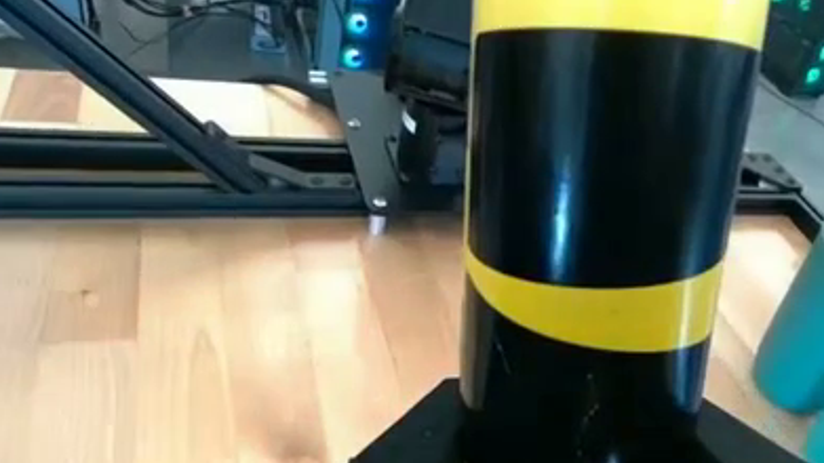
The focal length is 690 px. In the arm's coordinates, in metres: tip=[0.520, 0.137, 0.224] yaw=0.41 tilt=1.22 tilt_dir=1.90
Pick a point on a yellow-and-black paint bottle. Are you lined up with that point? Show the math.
Yellow-and-black paint bottle: pixel (597, 236)
Where the gripper would land if it went straight down: (566, 411)
Gap right in the picture ≈ -0.009 m, ignoring height (the point only appears right of the landing spot because of the viewpoint)
Gap up in the picture ≈ -0.010 m, ignoring height (the point only appears above the landing spot because of the viewpoint)
Picture right, in the arm's axes = (cos(yaw), sin(yaw)) = (cos(0.41), sin(0.41)) = (0.917, 0.399)
Picture up, in the arm's axes = (-sin(yaw), cos(yaw)) = (-0.399, 0.917)
Move = gap right × picture right + gap up × picture up = -0.009 × (0.917, 0.399) + (-0.010) × (-0.399, 0.917) = (-0.004, -0.013) m
New position = tip + move = (0.520, 0.137) + (-0.004, -0.013) = (0.516, 0.124) m
Length of the move = √((-0.004)² + (-0.013)²) = 0.014 m
Lined up (within 0.02 m)? 0.014 < 0.02, so yes
